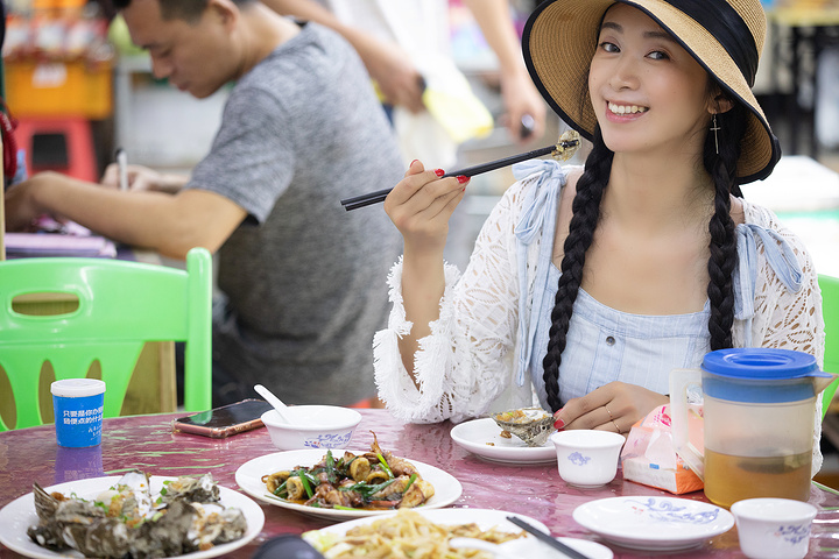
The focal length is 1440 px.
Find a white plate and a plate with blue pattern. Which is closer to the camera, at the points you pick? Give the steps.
White plate: pixel (312, 458), depth ~ 168.6 cm
Plate with blue pattern: pixel (654, 522), depth ~ 151.2 cm
Compare the depths: 151.2 < 168.6
Closer: plate with blue pattern
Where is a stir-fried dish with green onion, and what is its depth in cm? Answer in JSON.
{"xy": [353, 482], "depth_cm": 158.6}
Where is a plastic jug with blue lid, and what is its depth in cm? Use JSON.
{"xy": [748, 422], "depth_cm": 154.2}
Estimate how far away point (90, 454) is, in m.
1.779
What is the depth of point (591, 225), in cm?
217.9
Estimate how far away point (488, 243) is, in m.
2.239
